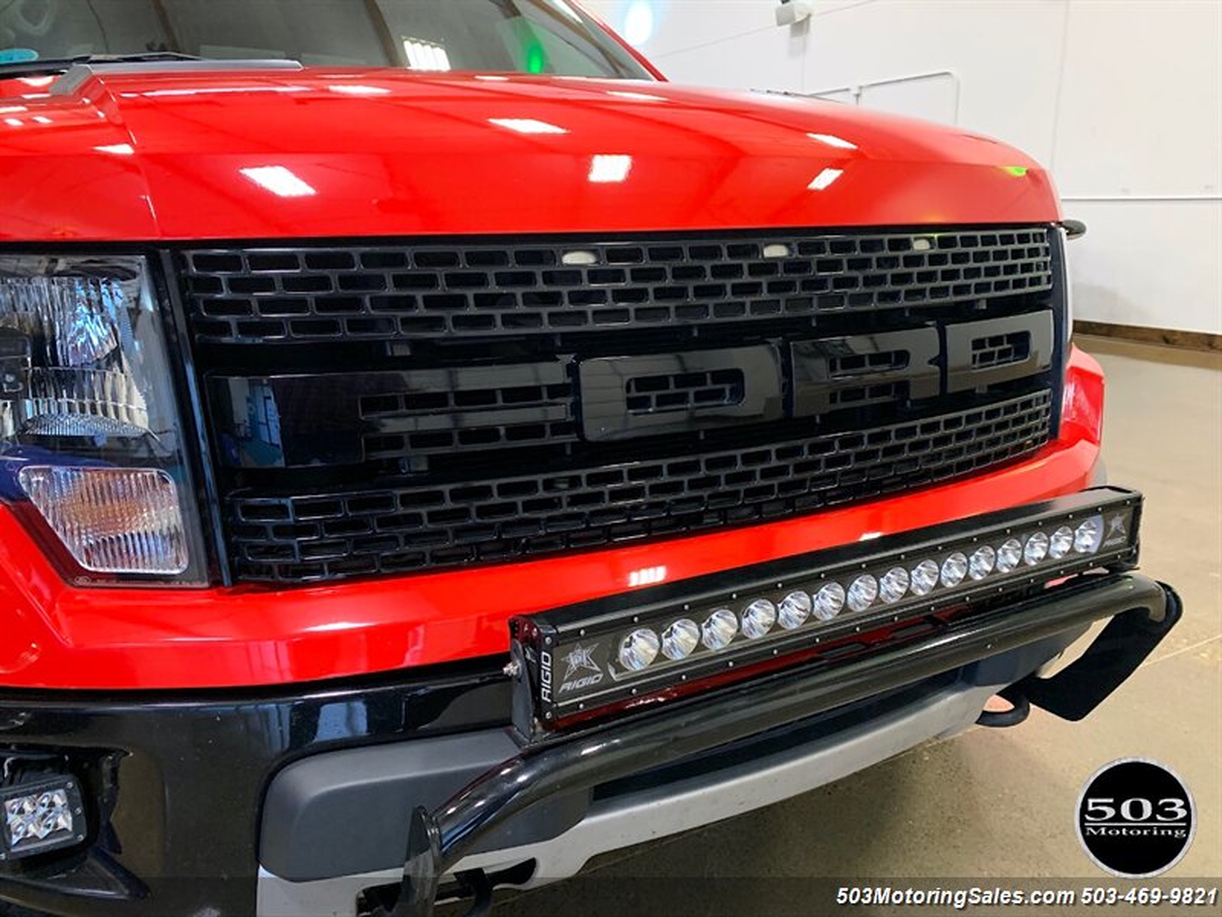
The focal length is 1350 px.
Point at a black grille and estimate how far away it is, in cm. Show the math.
Position in the image: (602, 385)
Edges: (211, 422), (1054, 343)
Apparent span = sqrt((1054 - 211)^2 + (422 - 343)^2) = 847 px
Physical span ≈ 96.1 cm
Distance = focal length * physical span / apparent span = 1350 * 96.1 / 847 = 153.2 cm
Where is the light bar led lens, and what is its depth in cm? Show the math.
Position in the image: (827, 598)
Edges: (524, 667), (1134, 520)
Apparent span = sqrt((1134 - 524)^2 + (667 - 520)^2) = 627 px
Physical span ≈ 73.3 cm
Distance = focal length * physical span / apparent span = 1350 * 73.3 / 627 = 157.8 cm
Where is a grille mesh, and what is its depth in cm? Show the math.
Position in the image: (596, 281)
Edges: (187, 300), (1048, 263)
Apparent span = sqrt((1048 - 187)^2 + (300 - 263)^2) = 862 px
Physical span ≈ 95.6 cm
Distance = focal length * physical span / apparent span = 1350 * 95.6 / 862 = 149.7 cm
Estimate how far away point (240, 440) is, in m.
1.424
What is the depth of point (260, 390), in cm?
140.9
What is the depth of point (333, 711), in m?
1.424
